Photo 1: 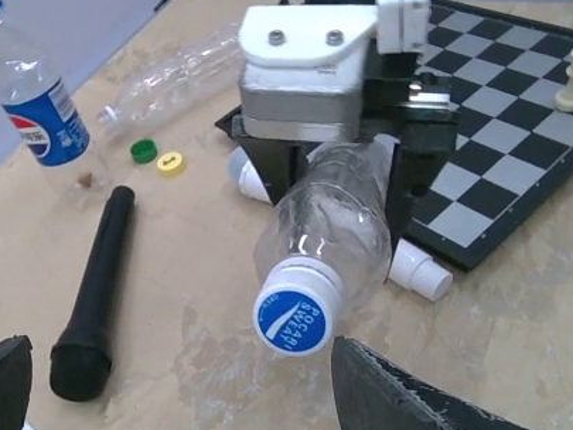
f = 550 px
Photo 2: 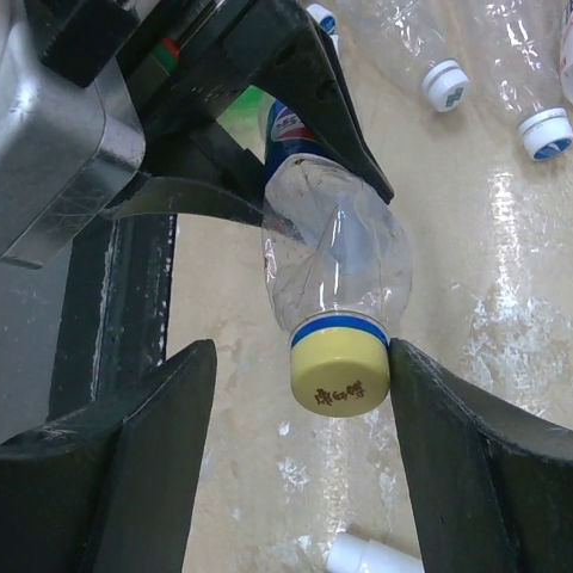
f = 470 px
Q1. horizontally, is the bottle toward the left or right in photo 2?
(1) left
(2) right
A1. (2) right

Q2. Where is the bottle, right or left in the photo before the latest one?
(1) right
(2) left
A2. (2) left

